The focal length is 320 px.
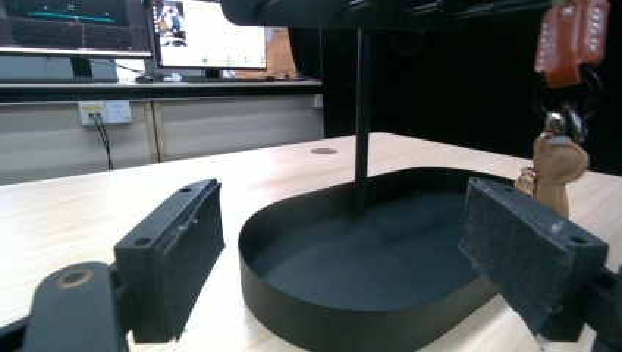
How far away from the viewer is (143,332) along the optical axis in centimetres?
7.2

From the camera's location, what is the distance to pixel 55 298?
0.187 ft

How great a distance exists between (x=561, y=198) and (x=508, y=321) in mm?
76

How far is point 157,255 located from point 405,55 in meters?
1.24

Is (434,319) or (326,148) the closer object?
(434,319)

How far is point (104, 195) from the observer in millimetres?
372

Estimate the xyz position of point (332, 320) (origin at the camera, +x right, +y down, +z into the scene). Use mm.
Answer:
(10, 69, 152)

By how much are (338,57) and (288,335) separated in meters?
1.54

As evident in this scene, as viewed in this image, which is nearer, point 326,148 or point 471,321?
point 471,321

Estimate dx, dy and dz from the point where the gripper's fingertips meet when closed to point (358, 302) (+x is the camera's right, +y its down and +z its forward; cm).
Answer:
(2.0, 7.1, 8.2)

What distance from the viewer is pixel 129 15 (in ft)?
4.78

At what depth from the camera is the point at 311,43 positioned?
1725 millimetres

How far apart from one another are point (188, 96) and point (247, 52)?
2.066 ft

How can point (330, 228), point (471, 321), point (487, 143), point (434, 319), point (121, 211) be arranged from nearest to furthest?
point (434, 319) → point (471, 321) → point (330, 228) → point (121, 211) → point (487, 143)

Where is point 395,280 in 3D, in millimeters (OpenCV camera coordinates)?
(57, 71, 217)

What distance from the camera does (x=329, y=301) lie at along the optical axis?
0.20 meters

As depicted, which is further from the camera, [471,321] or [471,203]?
[471,321]

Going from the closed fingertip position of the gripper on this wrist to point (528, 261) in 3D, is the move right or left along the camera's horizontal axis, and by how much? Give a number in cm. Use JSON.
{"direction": "right", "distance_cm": 3.1}

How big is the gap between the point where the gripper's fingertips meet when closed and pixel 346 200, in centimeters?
20.5

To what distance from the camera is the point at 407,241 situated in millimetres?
268

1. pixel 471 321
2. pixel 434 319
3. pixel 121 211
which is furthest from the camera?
pixel 121 211

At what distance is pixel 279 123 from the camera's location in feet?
5.50

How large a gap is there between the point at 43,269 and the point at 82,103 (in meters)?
1.19

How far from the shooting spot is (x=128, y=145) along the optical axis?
130.8cm

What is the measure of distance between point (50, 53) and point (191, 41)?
0.58m

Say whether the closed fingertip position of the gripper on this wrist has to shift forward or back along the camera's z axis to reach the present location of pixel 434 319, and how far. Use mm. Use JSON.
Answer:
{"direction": "forward", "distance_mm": 49}

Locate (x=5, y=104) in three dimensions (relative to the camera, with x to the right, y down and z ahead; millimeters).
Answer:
(-1038, -243, 1074)
